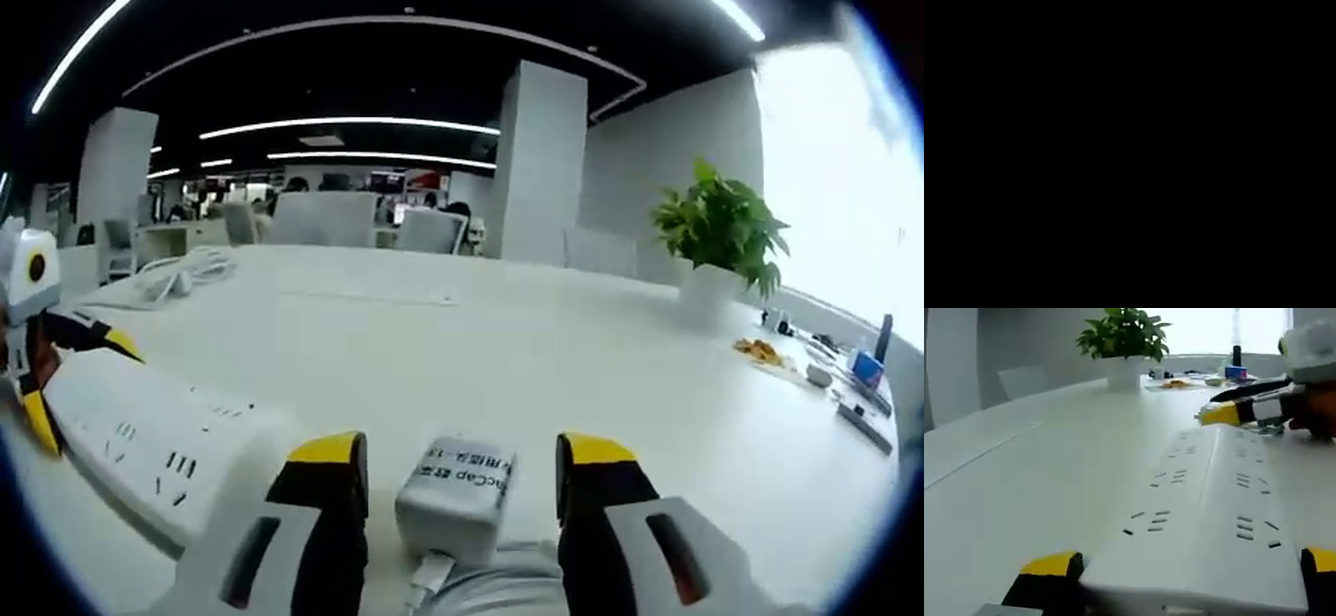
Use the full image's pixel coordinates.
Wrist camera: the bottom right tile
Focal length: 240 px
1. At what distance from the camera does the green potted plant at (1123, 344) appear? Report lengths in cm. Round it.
83 cm
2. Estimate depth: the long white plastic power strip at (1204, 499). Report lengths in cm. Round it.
12 cm
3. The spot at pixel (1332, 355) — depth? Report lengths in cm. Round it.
18 cm
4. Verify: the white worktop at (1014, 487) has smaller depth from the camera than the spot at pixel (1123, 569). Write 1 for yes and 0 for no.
0
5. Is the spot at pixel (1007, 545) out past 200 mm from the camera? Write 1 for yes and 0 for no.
0
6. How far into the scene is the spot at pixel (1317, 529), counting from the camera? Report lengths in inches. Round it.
5 in
